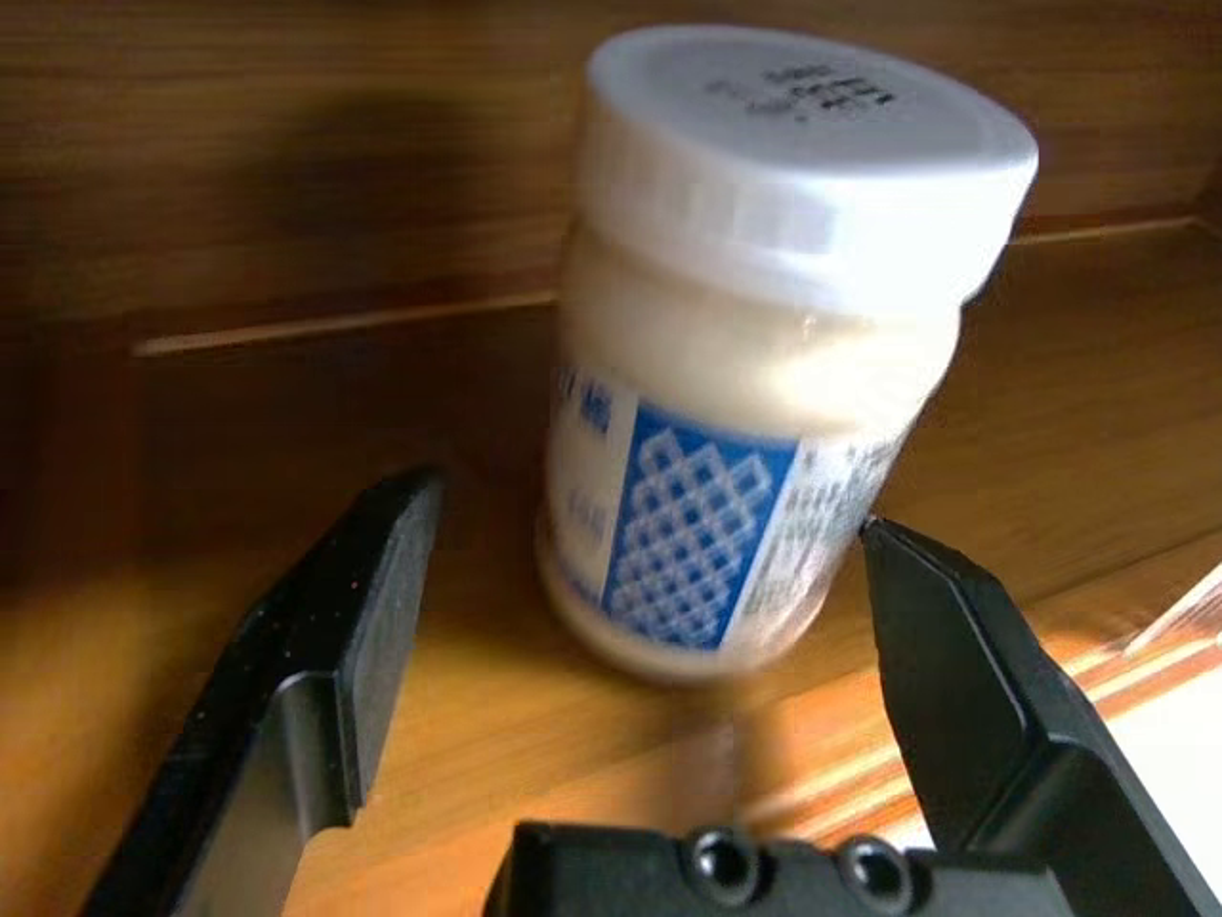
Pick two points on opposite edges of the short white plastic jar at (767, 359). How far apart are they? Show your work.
True size ≈ 5.1 cm
Edge pixels: (563, 335), (940, 380)
Apparent size = sqrt((940 - 563)^2 + (380 - 335)^2) = 380 px
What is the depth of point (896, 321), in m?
0.087
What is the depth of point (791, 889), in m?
0.060
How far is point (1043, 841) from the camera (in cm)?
7.6
